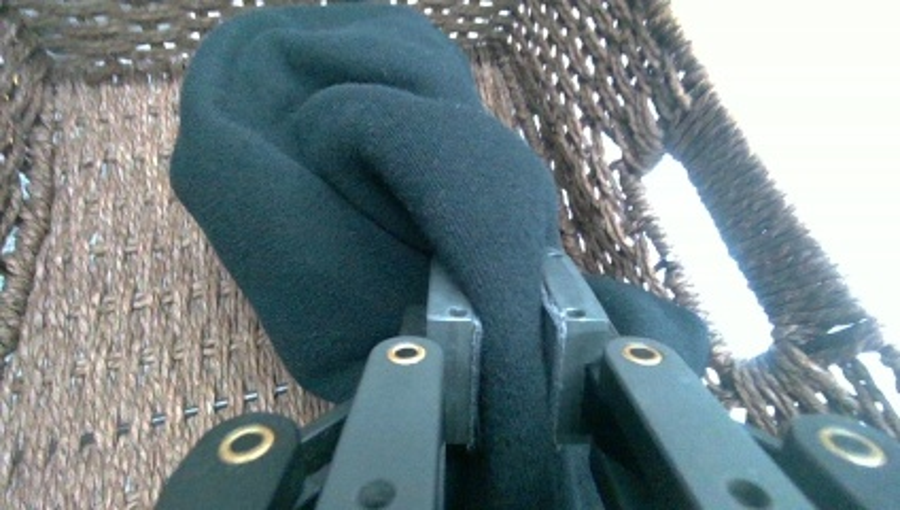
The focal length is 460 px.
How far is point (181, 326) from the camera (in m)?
0.187
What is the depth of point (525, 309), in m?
0.087
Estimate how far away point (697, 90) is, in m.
0.156
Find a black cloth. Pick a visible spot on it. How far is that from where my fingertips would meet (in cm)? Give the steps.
Where the fingertips would meet: pixel (492, 281), depth ≈ 11.2 cm
Black cloth: pixel (351, 173), depth ≈ 10.0 cm
Ahead = object depth - fingertip depth = 10.0 - 11.2 = -1.2 cm
Right of the fingertips ≈ -3.2 cm
Down from the fingertips ≈ -2.4 cm
Distance = √(ahead² + right² + down²) = √((-1.2)² + (-3.2)² + (-2.4)²) = 4.2 cm
